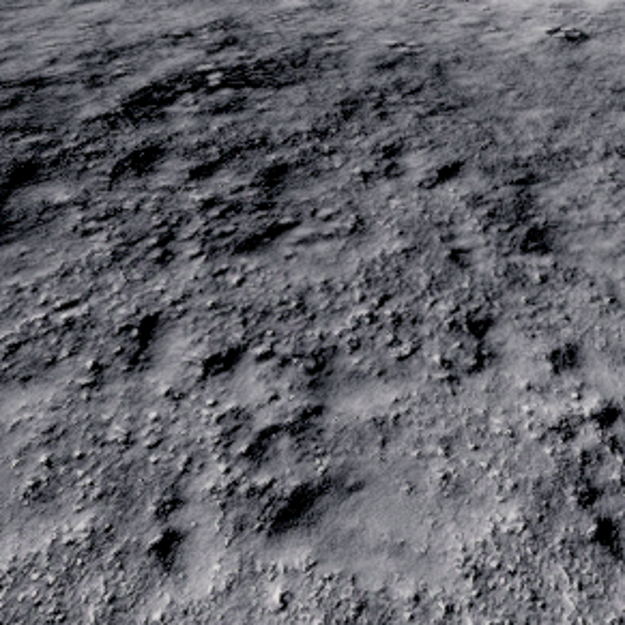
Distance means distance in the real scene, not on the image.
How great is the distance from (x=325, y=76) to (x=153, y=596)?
11.0 meters

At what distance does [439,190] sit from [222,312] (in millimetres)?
4576

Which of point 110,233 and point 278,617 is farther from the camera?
point 110,233

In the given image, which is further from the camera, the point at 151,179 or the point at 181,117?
the point at 181,117

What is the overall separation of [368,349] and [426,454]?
4.89 ft

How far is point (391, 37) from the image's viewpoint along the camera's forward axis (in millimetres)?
16045

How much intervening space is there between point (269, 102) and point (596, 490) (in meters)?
8.62

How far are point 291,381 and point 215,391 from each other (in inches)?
34.8

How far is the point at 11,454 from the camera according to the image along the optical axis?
22.5 feet

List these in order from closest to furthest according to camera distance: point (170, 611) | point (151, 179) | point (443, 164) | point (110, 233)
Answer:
1. point (170, 611)
2. point (110, 233)
3. point (151, 179)
4. point (443, 164)

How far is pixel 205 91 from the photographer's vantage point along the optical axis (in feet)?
42.8

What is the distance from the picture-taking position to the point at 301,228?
10221 mm

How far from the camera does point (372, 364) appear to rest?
8.51m

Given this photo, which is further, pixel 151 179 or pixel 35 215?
pixel 151 179

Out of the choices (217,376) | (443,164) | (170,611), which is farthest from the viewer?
(443,164)

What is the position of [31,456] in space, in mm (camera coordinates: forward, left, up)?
(6879, 2908, -1471)

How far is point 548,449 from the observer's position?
315 inches

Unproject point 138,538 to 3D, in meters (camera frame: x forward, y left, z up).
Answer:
(6.49, 1.65, -2.07)

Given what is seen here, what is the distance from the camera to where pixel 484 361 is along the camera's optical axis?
8.79 meters

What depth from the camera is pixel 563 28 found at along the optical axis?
17705 mm

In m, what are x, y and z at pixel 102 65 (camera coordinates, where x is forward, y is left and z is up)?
(13.33, 4.37, 5.17)

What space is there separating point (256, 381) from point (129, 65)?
8634 mm

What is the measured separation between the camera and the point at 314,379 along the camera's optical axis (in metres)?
8.21
